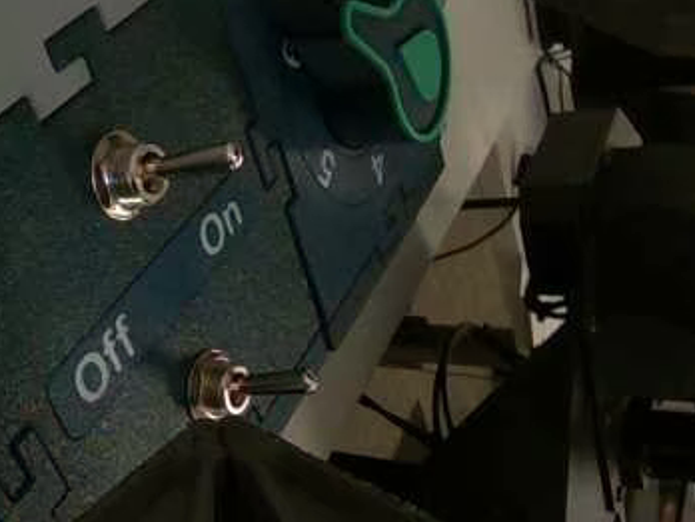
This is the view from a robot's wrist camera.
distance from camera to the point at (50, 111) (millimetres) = 145
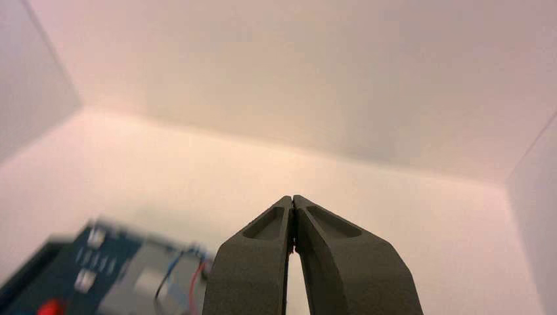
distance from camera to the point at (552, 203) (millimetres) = 446
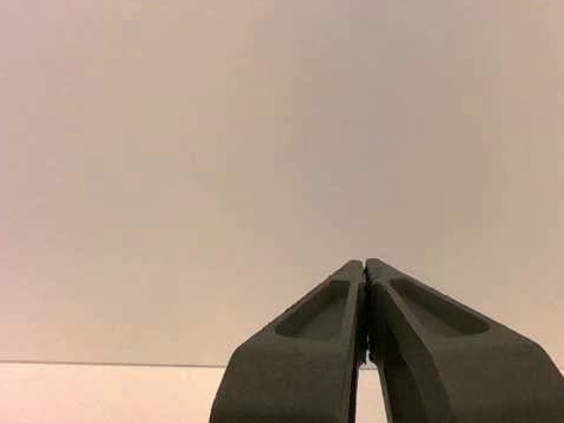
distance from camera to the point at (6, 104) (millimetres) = 605
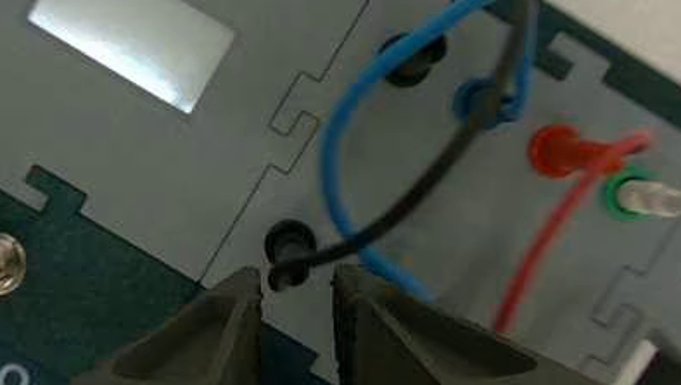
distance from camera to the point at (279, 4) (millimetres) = 187
